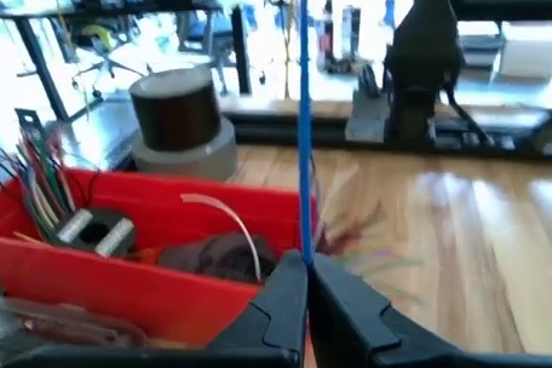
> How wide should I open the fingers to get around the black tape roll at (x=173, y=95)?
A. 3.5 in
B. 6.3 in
A
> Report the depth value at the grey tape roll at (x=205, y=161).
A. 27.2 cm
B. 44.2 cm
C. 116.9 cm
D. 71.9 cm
B
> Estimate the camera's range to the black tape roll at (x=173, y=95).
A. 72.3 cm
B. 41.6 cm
B
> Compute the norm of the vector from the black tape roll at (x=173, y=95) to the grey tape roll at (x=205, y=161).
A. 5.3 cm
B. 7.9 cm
B
